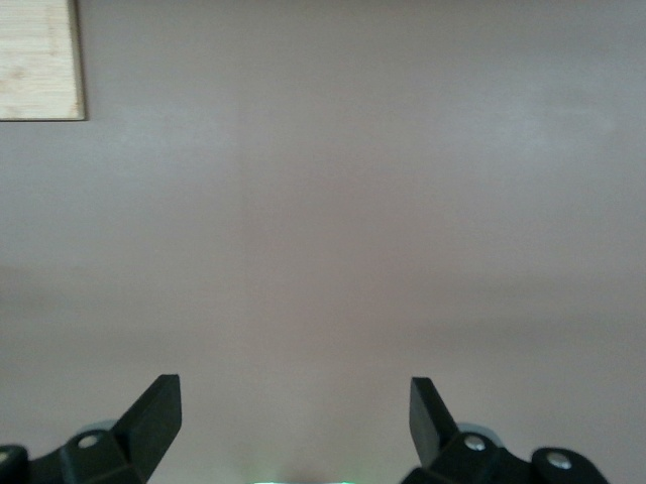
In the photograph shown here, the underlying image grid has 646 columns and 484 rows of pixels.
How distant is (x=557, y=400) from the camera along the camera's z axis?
0.656m

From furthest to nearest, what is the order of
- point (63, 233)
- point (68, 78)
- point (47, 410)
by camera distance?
point (47, 410) > point (63, 233) > point (68, 78)

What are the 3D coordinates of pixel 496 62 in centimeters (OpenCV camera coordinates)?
(25.5, -27.2, 57.9)

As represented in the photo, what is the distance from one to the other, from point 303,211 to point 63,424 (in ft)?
1.828

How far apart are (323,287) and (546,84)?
0.461 meters

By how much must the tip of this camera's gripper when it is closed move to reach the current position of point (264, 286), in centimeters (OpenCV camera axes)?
(-8.7, 1.0, 46.8)

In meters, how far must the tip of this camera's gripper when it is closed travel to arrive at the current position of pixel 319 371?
0.512

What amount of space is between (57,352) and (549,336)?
32.35 inches

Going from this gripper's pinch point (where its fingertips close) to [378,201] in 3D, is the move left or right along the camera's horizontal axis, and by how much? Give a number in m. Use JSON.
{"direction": "right", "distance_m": 0.093}

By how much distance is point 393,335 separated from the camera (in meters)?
0.642

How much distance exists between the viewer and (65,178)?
60.8 centimetres

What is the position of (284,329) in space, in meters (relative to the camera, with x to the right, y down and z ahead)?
(-0.068, 0.141, 0.642)

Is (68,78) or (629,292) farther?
(629,292)

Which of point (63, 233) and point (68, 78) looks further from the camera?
point (63, 233)

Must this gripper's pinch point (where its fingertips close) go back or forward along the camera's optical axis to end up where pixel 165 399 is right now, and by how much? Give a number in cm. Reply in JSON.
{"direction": "back", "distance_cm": 2.8}

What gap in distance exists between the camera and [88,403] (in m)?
0.663

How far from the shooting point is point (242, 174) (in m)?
0.606

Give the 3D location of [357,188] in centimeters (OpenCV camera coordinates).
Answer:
(5.0, -8.6, 60.7)

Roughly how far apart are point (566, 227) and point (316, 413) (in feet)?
1.675

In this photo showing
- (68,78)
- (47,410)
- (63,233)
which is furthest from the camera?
(47,410)

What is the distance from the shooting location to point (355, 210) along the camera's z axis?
612 millimetres

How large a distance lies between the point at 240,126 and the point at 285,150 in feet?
0.251

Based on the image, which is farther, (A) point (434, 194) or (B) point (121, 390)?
(B) point (121, 390)

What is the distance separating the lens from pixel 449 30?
0.573m

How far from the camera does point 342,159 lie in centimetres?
60.1

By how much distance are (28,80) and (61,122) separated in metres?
0.069

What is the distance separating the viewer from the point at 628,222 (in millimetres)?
612
